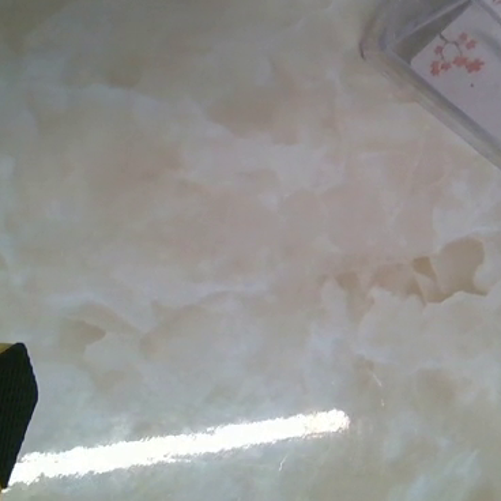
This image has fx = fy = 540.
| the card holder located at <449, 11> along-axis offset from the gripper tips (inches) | 4.8 |
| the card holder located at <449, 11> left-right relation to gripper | right |
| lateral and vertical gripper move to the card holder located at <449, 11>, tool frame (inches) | right: 2.1; up: 1.7 |
